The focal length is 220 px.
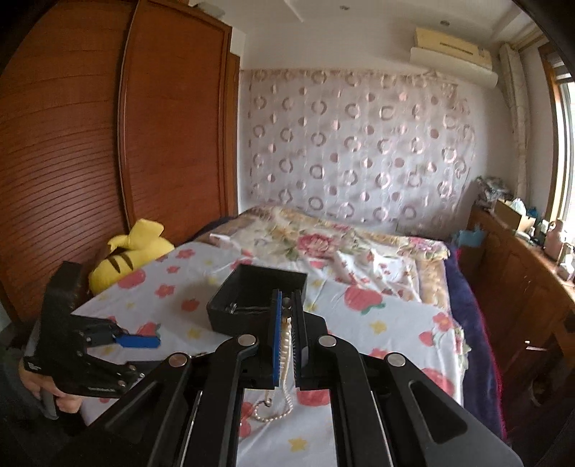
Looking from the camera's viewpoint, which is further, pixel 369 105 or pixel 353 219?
pixel 353 219

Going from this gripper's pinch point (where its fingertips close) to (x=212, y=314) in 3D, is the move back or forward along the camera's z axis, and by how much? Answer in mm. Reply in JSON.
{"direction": "forward", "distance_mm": 171}

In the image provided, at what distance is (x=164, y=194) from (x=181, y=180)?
142mm

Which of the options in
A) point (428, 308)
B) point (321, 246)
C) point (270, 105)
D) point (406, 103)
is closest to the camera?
point (428, 308)

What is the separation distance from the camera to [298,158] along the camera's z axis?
209.0cm

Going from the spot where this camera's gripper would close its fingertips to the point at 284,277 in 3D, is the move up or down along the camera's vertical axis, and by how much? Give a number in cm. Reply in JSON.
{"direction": "down", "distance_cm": 2.5}

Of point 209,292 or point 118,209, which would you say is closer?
point 209,292

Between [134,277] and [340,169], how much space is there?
1939 mm

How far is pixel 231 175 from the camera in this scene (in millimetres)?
2279

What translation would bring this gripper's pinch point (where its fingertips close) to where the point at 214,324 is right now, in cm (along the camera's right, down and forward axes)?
(-11.2, 9.0, 18.3)

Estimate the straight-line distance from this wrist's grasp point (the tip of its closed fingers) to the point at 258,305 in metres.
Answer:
0.26

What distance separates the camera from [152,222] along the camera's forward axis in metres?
0.70

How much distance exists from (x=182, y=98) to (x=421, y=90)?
6.242 feet

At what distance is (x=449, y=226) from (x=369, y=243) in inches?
46.45

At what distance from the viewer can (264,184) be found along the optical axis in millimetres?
2343

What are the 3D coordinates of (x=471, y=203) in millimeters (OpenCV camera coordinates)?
(1753, -371, 1530)

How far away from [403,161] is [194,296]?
1.99 m

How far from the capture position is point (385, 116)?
1604 mm

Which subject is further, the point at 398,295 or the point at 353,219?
the point at 353,219

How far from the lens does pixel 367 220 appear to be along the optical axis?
207.0cm

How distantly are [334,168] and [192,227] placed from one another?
1.42 meters

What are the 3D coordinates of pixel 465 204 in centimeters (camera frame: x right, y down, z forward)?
(169.0, -35.3, 156.6)

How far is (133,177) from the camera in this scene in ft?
2.55

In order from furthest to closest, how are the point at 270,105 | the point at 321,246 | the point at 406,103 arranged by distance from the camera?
the point at 270,105 → the point at 406,103 → the point at 321,246

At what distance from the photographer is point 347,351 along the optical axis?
73 millimetres

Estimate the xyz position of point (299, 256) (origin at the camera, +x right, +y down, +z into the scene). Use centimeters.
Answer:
(6.3, 6.9, 108.2)

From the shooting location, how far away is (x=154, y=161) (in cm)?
87.2
